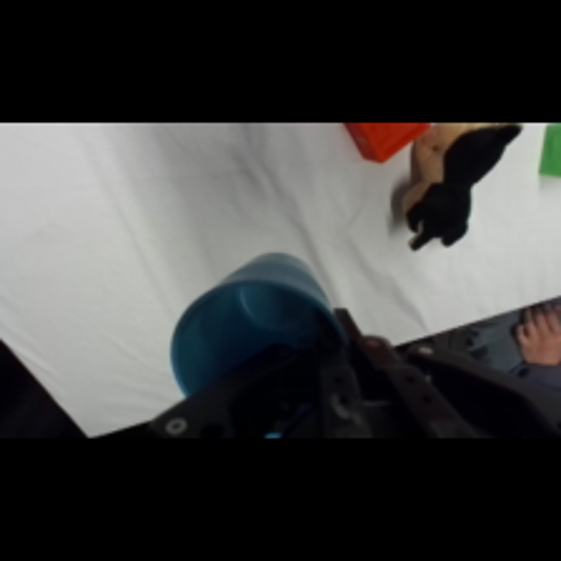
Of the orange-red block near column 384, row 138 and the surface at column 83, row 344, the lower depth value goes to the orange-red block near column 384, row 138.
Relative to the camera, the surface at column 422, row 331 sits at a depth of 18.0 inches.
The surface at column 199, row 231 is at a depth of 14.5 inches.
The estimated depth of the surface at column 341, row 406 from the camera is 3.1 inches.
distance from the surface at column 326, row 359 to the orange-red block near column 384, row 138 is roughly 10.5 inches
